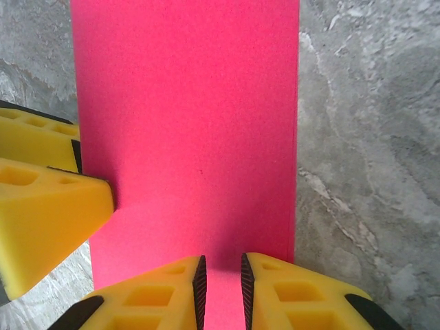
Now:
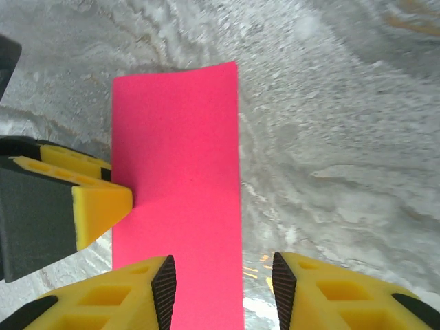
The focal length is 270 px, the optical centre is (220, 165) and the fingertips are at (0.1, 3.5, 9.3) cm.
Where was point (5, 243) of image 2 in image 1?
out of view
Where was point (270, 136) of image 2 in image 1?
[368, 78]
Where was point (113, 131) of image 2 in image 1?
[78, 86]
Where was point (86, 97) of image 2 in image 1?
[56, 32]
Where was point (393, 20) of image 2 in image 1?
out of view
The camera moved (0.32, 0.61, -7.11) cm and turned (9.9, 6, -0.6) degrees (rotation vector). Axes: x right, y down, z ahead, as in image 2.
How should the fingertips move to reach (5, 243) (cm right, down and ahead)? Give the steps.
In image 1: out of view, so can't triangulate
Depth by eye ≈ 12.5 cm
Right of the camera ≈ -10.1 cm
Down from the camera ≈ 3.7 cm
Offset = (right, down, depth) - fingertips = (-10.1, 3.7, 12.5) - (0.1, 3.5, 9.3) = (-10.2, 0.2, 3.2) cm
Between the fingers? no
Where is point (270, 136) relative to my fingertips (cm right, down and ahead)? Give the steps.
In image 1: (368, 78)
Lens distortion: small
With the camera's turn undone = (368, 78) rotated by (-9.9, -6, 0.6) degrees = (329, 131)
Shift in x = 329 - 270 = 59 px
Pixels from centre = 329 - 220 = 109 px
Depth = (focal length * move right - pixels from centre * move ahead) / shift = (270 * 0.32 - 109 * (-7.11)) / 59 = (86.4 - (-774.99)) / 59 = 861.39 / 59 = 14.6 cm
Right of the camera = (x - centre x) * depth / focal length = (270 - 220) * 14.6 / 270 = 2.7 cm
Down from the camera = (y - centre y) * depth / focal length = (136 - 165) * 14.6 / 270 = -1.6 cm
Offset = (right, down, depth) - fingertips = (2.7, -1.6, 14.6) - (0.1, 3.5, 9.3) = (2.6, -5.1, 5.3) cm
Between the fingers? no
